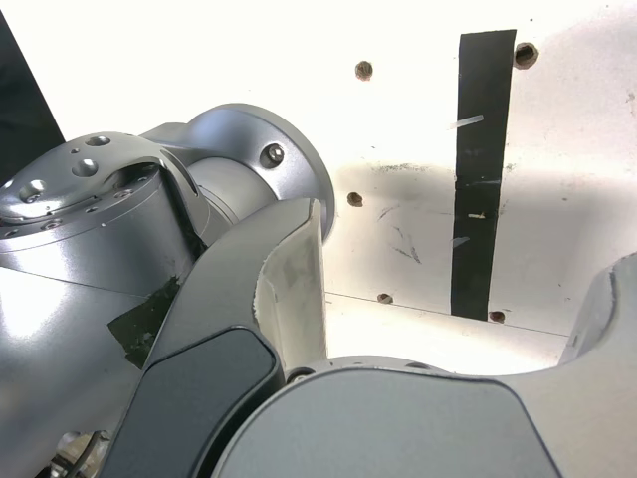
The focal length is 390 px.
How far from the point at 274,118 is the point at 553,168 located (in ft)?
0.44

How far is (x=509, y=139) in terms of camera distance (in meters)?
0.17

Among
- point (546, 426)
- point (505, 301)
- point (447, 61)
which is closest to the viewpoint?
point (546, 426)

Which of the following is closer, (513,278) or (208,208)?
(208,208)

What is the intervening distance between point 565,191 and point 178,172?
163mm

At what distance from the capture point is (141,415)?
6.2 cm

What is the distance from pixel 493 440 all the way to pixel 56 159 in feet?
0.48

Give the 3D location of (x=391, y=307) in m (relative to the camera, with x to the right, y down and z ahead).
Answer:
(0.048, 0.043, 0.248)

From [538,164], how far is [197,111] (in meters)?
0.18

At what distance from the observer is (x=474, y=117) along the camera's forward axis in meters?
0.17

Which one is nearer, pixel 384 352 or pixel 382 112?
pixel 382 112

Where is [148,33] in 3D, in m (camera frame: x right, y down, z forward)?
(-0.092, -0.114, 0.212)

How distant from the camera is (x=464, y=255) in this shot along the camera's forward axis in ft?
0.68

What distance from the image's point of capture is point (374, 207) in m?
0.21

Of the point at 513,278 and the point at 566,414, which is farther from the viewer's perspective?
the point at 513,278

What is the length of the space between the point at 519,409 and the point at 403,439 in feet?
0.06

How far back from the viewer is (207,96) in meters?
0.22

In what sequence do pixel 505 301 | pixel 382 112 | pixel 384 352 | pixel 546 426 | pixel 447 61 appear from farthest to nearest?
pixel 384 352, pixel 505 301, pixel 382 112, pixel 447 61, pixel 546 426

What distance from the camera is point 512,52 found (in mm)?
149

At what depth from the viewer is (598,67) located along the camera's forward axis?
141mm

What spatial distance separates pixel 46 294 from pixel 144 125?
0.538 feet

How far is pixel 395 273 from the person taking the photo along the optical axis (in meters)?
0.23

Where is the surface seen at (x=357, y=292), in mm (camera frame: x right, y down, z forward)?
(27, 34, 253)
